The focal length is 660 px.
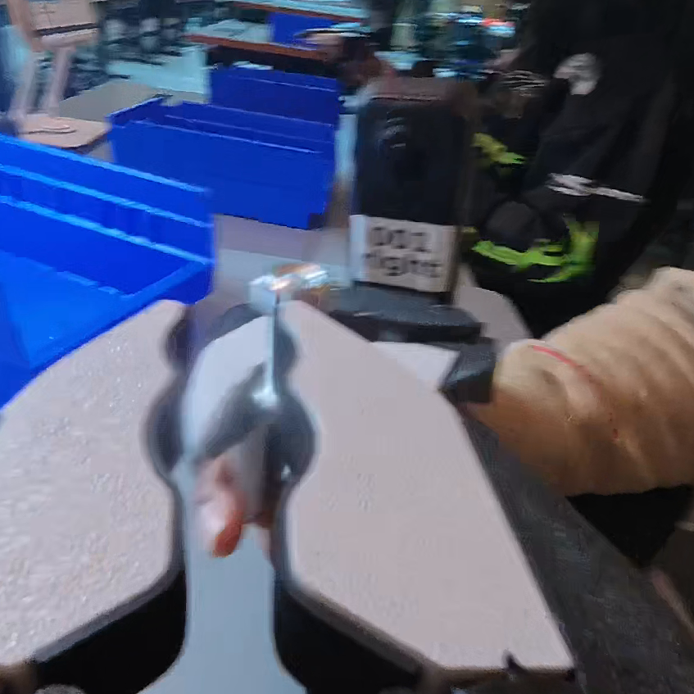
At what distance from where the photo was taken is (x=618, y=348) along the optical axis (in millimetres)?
378

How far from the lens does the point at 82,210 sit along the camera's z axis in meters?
0.507

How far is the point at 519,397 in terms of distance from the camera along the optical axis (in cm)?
34.3

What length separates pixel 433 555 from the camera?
0.077m

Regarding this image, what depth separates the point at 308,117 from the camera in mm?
1336

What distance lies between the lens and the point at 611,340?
1.259 feet

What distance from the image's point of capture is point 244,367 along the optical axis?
179 millimetres

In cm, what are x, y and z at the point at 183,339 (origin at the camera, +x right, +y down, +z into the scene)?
(-3.1, -0.2, 11.8)

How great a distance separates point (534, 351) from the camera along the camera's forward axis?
0.369m

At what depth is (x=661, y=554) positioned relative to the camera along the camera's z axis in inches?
19.01
